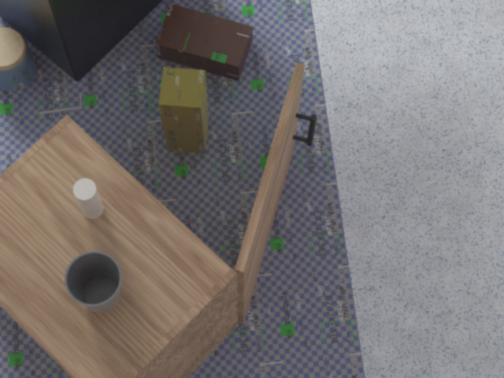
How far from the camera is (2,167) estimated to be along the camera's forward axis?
1986mm

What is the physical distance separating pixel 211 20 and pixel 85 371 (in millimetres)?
785

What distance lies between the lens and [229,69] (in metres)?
2.01

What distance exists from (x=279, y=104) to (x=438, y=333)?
0.85 meters

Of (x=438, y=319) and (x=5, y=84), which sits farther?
(x=438, y=319)

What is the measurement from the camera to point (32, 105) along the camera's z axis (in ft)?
6.65

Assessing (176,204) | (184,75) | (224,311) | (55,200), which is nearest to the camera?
(55,200)

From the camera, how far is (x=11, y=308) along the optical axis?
5.022 ft

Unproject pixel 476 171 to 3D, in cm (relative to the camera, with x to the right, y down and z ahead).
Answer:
(56.9, -4.5, 273.3)

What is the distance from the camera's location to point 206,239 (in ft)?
6.38

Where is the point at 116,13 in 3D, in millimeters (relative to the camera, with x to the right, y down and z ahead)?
(-249, -321, 1976)

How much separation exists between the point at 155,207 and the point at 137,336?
0.19 meters

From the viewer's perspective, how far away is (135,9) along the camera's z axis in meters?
2.03

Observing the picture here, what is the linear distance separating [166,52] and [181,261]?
1.948ft

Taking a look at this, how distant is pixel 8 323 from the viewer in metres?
1.89

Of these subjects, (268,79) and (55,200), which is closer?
(55,200)

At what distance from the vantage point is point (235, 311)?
1.76 meters
